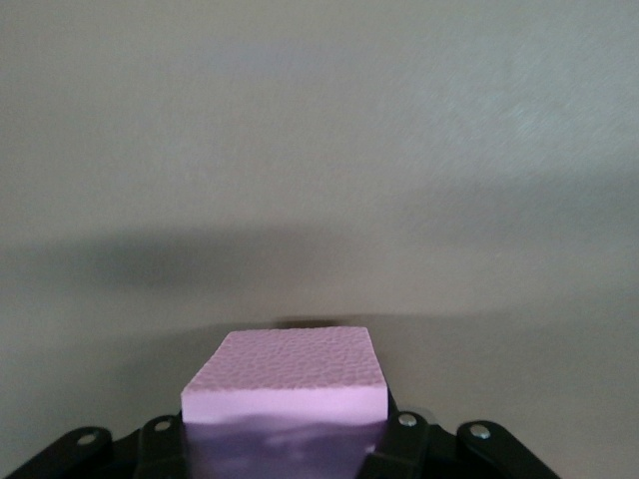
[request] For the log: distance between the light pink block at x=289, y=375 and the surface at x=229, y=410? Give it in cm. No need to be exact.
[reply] 2
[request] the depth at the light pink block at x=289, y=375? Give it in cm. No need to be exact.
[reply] 12
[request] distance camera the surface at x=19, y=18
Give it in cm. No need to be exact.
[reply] 18
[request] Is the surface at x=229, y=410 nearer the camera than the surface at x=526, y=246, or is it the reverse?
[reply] surface at x=229, y=410
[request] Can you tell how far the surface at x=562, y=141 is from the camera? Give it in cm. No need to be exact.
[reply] 17
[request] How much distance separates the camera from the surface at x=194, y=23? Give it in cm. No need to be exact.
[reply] 18
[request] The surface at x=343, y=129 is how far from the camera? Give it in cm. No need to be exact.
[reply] 18
